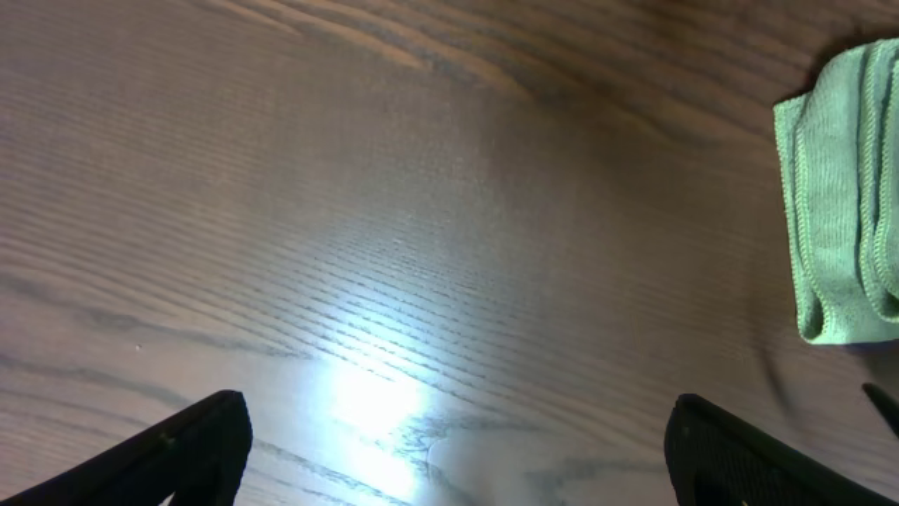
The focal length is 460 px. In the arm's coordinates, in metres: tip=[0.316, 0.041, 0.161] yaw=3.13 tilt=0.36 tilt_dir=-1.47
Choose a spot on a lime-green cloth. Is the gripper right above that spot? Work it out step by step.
Lime-green cloth: at (835, 124)
Spot straight below the gripper: (462, 283)
Gap right in the picture ≈ 0.192 m
Gap up in the picture ≈ 0.090 m
Picture right, in the arm's axes = (cos(yaw), sin(yaw)) = (cos(3.13), sin(3.13)) = (-1.000, 0.012)
Picture up, in the arm's axes = (-sin(yaw), cos(yaw)) = (-0.012, -1.000)
Move = gap right × picture right + gap up × picture up = 0.192 × (-1.000, 0.012) + 0.090 × (-0.012, -1.000) = (-0.193, -0.088) m
Target = tip + move = (0.316, 0.041) + (-0.193, -0.088) = (0.123, -0.047) m
Distance to move = √((-0.193)² + (-0.088)²) = 0.212 m
Lined up (within 0.02 m)? 0.212 ≥ 0.02, so no
